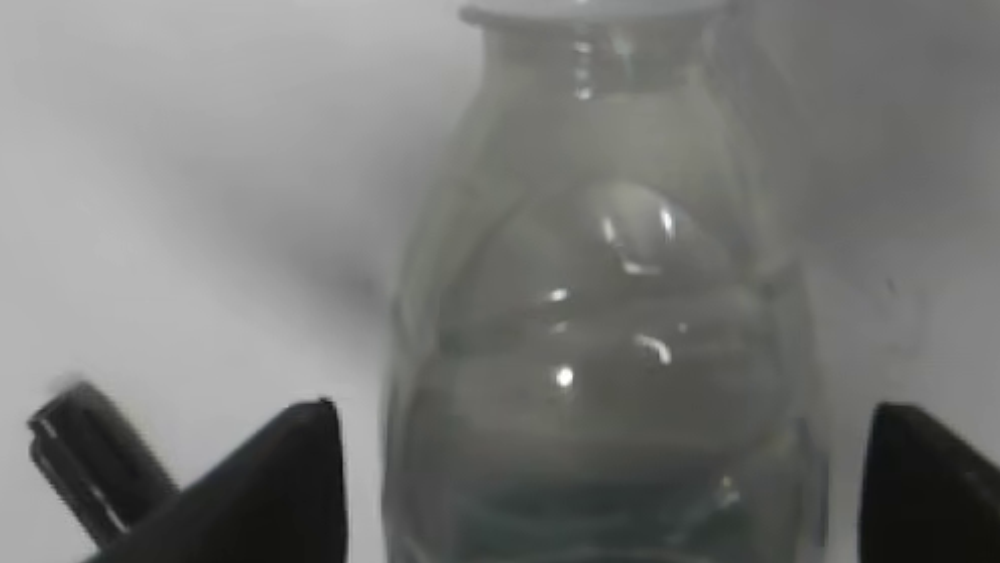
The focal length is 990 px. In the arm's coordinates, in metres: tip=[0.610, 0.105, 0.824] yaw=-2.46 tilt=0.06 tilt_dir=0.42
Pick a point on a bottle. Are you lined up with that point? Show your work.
Bottle: at (607, 366)
Where the gripper would land: (611, 364)
Gap right in the image ~ -0.001 m
Gap up in the image ~ -0.001 m
Image right, in the arm's axes = (cos(yaw), sin(yaw)) = (cos(-2.46), sin(-2.46)) = (-0.777, -0.630)
Image up, in the arm's axes = (-sin(yaw), cos(yaw)) = (0.630, -0.777)
Move = gap right * image right + gap up * image up = -0.001 * (-0.777, -0.630) + (-0.001) * (0.630, -0.777) = (0.000, 0.001) m
Goal = tip + move = (0.610, 0.105) + (0.000, 0.001) = (0.610, 0.106) m
Length of the move = sqrt(0.000**2 + 0.001**2) = 0.001 m
Lined up (within 0.02 m)? 0.001 < 0.02, so yes
